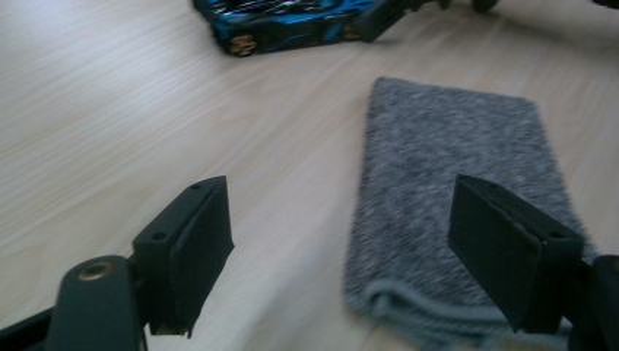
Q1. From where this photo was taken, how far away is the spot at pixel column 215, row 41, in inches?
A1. 10.1 inches

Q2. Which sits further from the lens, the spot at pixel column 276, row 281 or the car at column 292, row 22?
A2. the car at column 292, row 22

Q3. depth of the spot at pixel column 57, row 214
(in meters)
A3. 0.164 meters

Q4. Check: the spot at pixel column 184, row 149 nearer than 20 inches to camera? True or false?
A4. true

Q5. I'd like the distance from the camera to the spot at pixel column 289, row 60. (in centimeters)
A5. 24.5 centimeters

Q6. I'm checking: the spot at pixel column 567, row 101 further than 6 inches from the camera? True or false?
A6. true

